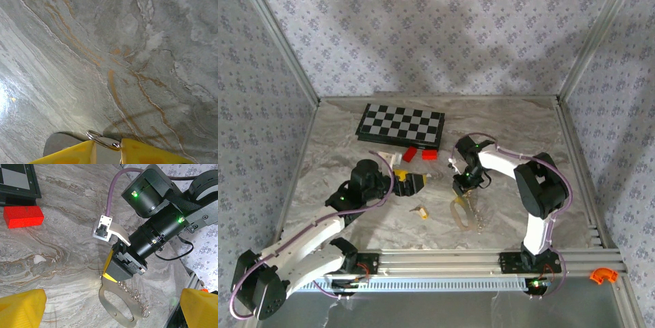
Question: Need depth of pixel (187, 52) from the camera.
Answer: 7.1 cm

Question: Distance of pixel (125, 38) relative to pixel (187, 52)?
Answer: 2.9 cm

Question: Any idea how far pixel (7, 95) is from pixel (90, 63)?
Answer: 8.2 cm

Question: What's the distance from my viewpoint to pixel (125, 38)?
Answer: 7.8 cm

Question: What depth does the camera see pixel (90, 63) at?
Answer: 9.0 cm

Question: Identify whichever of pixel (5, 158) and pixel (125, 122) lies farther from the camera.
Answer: Pixel (5, 158)

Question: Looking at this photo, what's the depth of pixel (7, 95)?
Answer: 12.6 cm

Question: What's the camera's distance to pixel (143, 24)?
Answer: 7.3 cm

